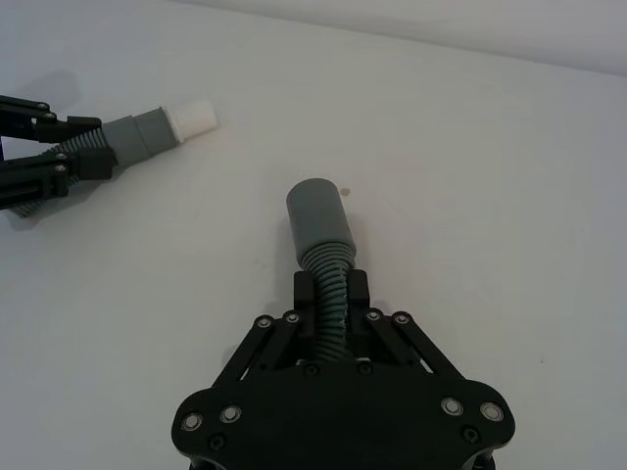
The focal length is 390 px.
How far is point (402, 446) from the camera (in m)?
0.09
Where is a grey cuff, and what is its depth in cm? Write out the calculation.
Pixel: (319, 220)
Opposite edges: (291, 228), (345, 214)
Span in pixels = sqrt((345 - 291)^2 + (228 - 214)^2) = 56 px
True span ≈ 2.6 cm
Depth = focal length * true span / span in pixels = 390 * 2.6 / 56 = 18.1 cm
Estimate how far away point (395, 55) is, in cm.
26.3
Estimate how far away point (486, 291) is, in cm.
16.8
